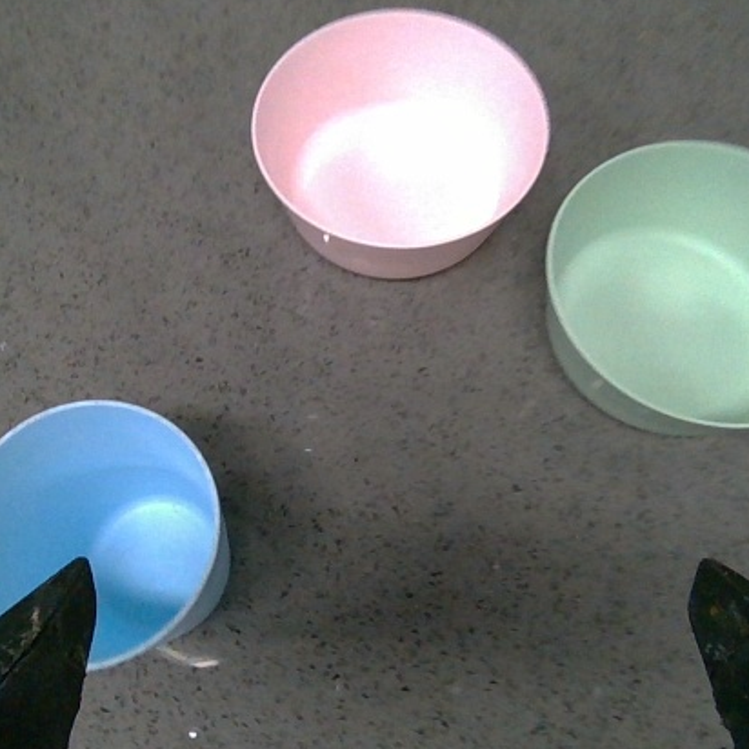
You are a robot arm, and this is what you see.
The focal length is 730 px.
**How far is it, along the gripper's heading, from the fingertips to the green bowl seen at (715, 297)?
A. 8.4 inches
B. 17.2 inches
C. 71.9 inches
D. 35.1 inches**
A. 8.4 inches

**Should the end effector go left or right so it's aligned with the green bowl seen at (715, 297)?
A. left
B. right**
B. right

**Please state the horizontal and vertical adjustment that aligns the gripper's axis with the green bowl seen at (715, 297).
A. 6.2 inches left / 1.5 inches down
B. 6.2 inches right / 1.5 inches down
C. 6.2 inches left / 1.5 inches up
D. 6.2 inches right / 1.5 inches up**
B. 6.2 inches right / 1.5 inches down

